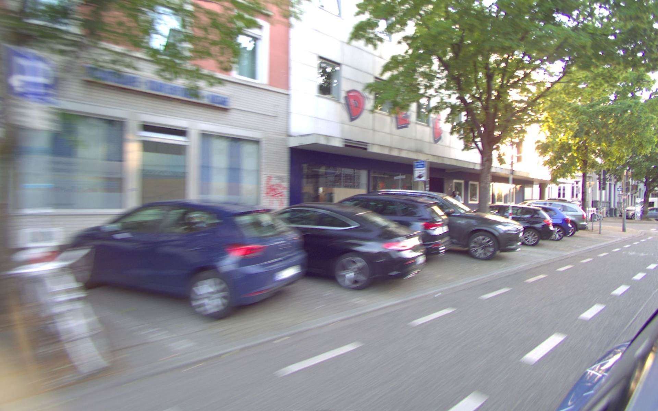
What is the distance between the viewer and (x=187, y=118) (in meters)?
9.83

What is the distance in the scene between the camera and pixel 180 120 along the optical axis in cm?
970

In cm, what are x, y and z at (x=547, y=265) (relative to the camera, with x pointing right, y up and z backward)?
(562, -156, -858)

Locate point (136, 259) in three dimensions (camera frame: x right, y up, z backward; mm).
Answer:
(-2654, -789, -4802)

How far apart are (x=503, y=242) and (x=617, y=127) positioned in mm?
15890

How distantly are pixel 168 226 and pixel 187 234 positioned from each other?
19.7 inches

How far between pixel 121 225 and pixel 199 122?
18.6 ft

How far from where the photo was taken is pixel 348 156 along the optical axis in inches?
548

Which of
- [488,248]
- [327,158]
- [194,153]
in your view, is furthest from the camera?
[327,158]

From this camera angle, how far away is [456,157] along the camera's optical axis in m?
16.3

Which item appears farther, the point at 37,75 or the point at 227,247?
the point at 227,247

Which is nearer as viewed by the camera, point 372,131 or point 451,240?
point 451,240

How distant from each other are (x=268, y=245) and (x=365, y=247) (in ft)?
6.42

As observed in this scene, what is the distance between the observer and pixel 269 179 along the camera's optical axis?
11.6m

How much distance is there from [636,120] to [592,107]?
225 centimetres

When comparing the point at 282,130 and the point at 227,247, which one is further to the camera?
the point at 282,130

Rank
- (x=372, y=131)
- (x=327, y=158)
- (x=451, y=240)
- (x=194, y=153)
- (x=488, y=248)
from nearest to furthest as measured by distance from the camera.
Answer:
(x=451, y=240)
(x=488, y=248)
(x=194, y=153)
(x=327, y=158)
(x=372, y=131)

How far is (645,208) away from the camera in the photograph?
32925 mm

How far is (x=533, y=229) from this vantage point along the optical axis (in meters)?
12.3

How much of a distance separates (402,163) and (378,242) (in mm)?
11043

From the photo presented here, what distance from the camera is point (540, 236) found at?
12304 mm

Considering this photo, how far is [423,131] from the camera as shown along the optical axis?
17.1 m

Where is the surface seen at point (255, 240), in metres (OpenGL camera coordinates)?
(-0.88, -0.48, -4.34)
